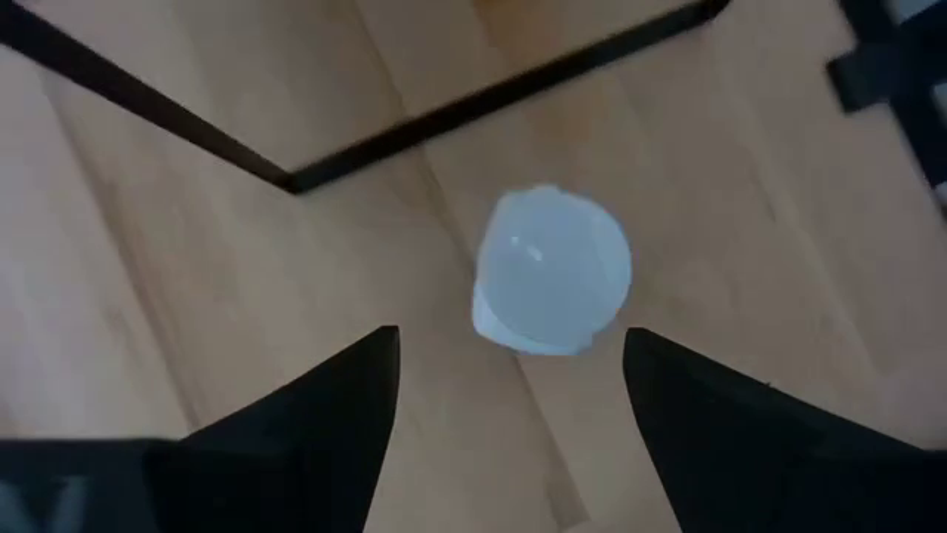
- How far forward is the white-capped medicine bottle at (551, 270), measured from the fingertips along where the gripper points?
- About 0.6 inches.
